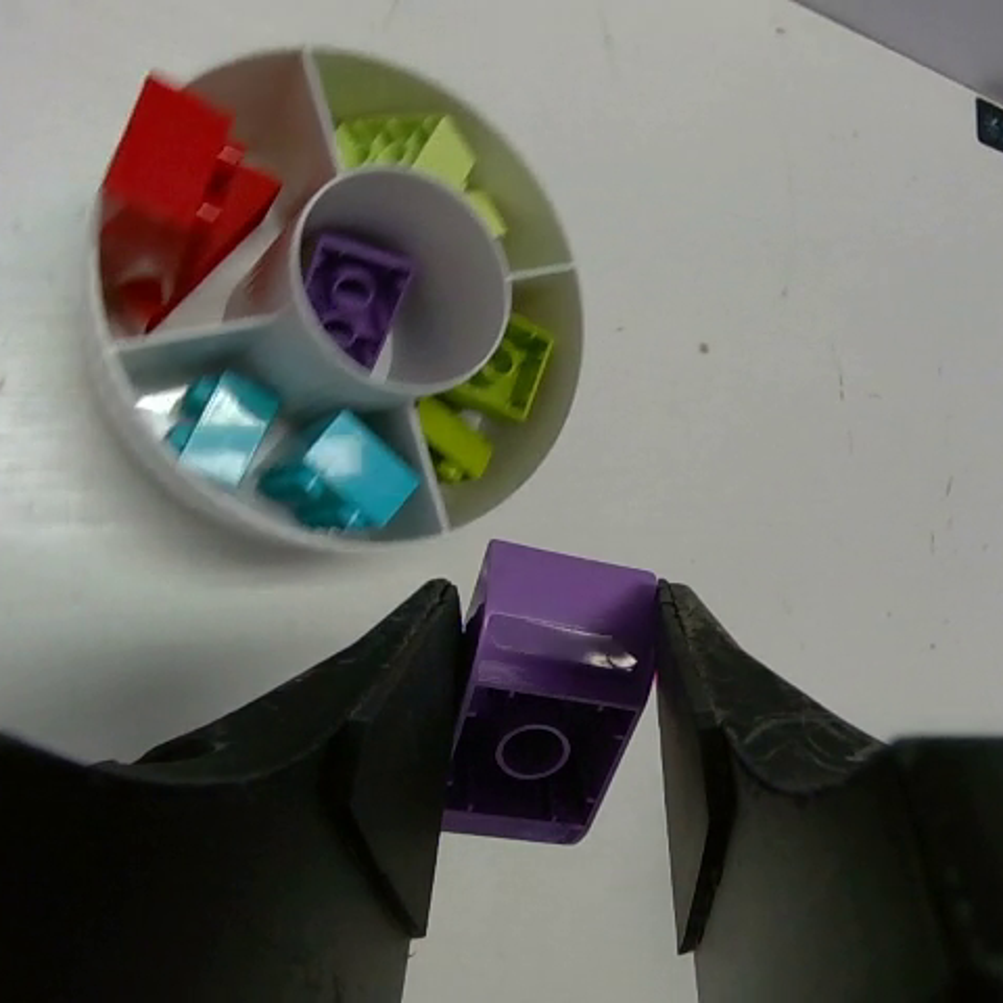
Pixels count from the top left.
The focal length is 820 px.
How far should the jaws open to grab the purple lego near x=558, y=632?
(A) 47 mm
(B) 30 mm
B
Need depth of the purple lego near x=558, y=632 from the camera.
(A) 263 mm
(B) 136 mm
B
